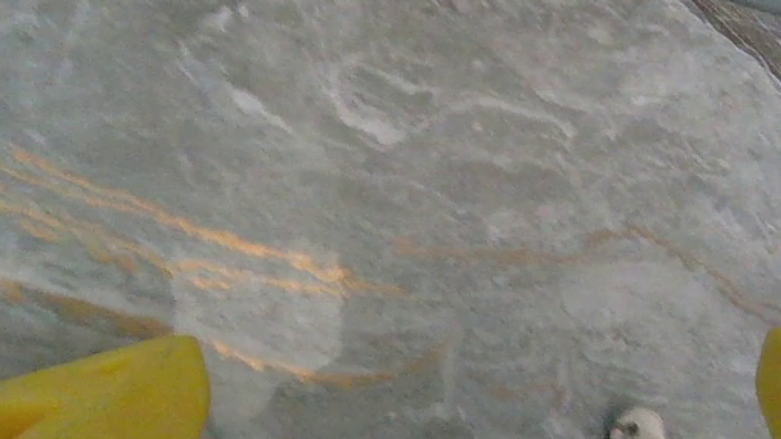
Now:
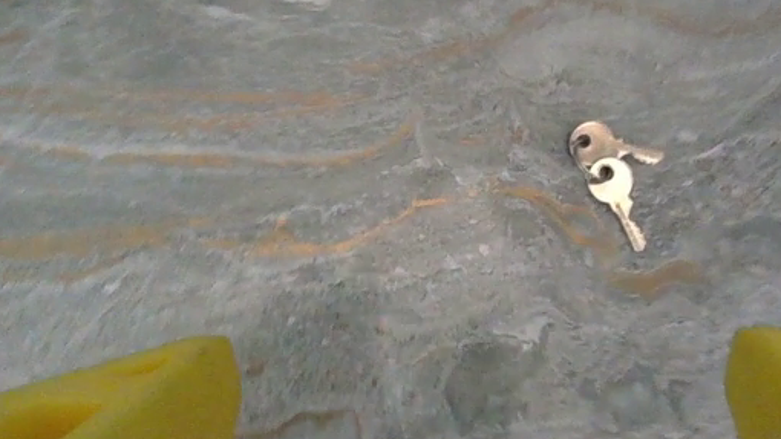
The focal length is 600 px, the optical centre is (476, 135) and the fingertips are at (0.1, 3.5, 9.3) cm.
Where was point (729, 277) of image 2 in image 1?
out of view
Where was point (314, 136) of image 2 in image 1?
[315, 333]
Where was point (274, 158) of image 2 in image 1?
[248, 352]
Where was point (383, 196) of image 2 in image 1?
out of view
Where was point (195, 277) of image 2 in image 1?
out of view
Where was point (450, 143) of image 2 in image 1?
[482, 389]
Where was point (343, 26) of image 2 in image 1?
[402, 183]
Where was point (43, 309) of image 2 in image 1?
out of view
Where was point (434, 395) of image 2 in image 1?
out of view
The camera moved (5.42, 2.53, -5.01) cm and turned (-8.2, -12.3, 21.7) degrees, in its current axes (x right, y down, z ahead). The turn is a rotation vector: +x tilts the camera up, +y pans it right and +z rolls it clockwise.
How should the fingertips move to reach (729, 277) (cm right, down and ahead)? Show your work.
Same point in image 1: out of view, so can't triangulate
Estimated depth: about 19.2 cm
Right of the camera = (x - centre x) * depth / focal length = (729 - 476) * 19.2 / 600 = 8.1 cm
Down from the camera = (y - centre y) * depth / focal length = (277 - 135) * 19.2 / 600 = 4.5 cm
Offset = (right, down, depth) - fingertips = (8.1, 4.5, 19.2) - (0.1, 3.5, 9.3) = (8.0, 1.0, 9.9) cm
Between the fingers? no
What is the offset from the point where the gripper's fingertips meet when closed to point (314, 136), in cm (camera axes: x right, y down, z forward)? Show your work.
Same point in image 1: (315, 333)
Lens distortion: small
Without the rotation = (315, 333) rotated by (8.2, 12.3, -21.7) degrees = (512, 259)
Disparity in x = 512 - 314 = 198 px
Pixels from centre = 512 - 476 = 36 px
Depth = (focal length * move right - pixels from centre * move ahead) / disparity = (600 * 5.42 - 36 * (-5.01)) / 198 = (3252 - (-180.36)) / 198 = 3432.36 / 198 = 17.3 cm
Right of the camera = (x - centre x) * depth / focal length = (314 - 476) * 17.3 / 600 = -4.7 cm
Down from the camera = (y - centre y) * depth / focal length = (136 - 135) * 17.3 / 600 = 0.0 cm
Offset = (right, down, depth) - fingertips = (-4.7, 0.0, 17.3) - (0.1, 3.5, 9.3) = (-4.8, -3.5, 8.0) cm
Between the fingers? no
